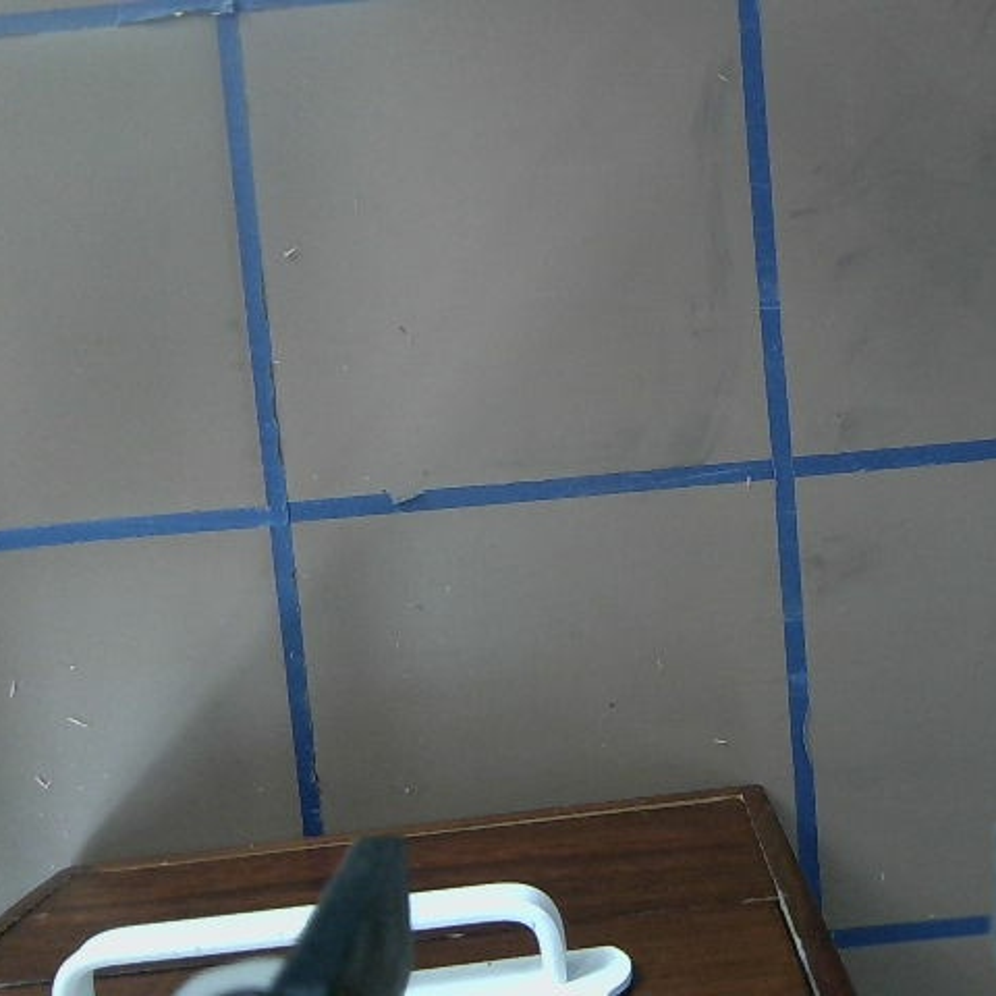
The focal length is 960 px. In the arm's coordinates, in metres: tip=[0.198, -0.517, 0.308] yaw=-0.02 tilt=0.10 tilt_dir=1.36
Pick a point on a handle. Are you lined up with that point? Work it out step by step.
Handle: at (474, 907)
Spot straight below the gripper: (642, 614)
Gap right in the image ≈ -0.061 m
Gap up in the image ≈ -0.077 m
Image right, in the arm's axes = (cos(yaw), sin(yaw)) = (cos(-0.02), sin(-0.02)) = (1.000, -0.020)
Image up, in the arm's axes = (-sin(yaw), cos(yaw)) = (0.020, 1.000)
Move = gap right × image right + gap up × image up = -0.061 × (1.000, -0.020) + (-0.077) × (0.020, 1.000) = (-0.063, -0.076) m
New position = tip + move = (0.198, -0.517) + (-0.063, -0.076) = (0.135, -0.593) m
Distance to move = √((-0.063)² + (-0.076)²) = 0.099 m
Lined up (within 0.02 m)? 0.099 ≥ 0.02, so no
